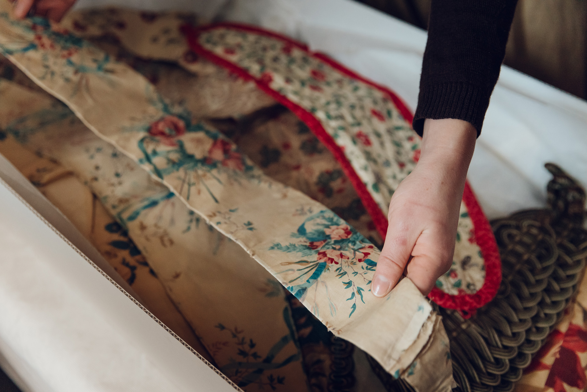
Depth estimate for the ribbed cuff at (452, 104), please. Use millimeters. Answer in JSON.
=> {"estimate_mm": 450}
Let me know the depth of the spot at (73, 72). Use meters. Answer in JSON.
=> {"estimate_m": 0.592}
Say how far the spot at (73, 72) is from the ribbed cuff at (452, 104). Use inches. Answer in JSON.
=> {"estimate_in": 20.4}
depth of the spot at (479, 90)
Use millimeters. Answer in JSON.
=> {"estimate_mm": 451}
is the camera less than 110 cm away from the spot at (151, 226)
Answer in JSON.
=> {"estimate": true}
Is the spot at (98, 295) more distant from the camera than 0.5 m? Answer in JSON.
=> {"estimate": false}
